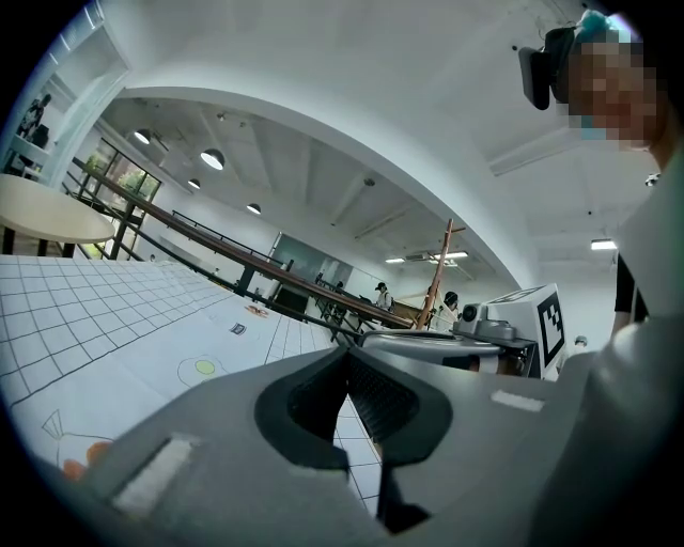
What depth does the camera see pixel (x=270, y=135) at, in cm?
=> Depth: 292.2 centimeters.
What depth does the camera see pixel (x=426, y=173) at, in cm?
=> Depth: 125.0 centimeters.
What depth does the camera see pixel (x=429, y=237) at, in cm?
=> Depth: 441.8 centimeters.
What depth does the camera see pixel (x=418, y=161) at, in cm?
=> Depth: 123.4 centimeters.
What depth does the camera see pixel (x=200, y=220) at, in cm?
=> Depth: 473.2 centimeters.
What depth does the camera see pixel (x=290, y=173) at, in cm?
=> Depth: 429.2 centimeters.
